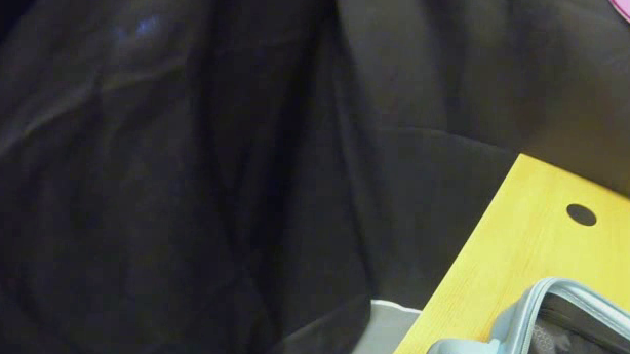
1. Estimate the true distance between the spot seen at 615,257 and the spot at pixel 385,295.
It comes to 76.9 cm.
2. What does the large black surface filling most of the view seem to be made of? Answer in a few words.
Creased fabric
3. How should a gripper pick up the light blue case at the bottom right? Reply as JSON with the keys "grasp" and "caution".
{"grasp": "close gently on the raised light blue rim", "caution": "avoid snagging or pulling on the dark mesh"}
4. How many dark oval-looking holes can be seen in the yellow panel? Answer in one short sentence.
There is one hole in view.
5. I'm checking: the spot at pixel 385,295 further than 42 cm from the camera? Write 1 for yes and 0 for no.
1
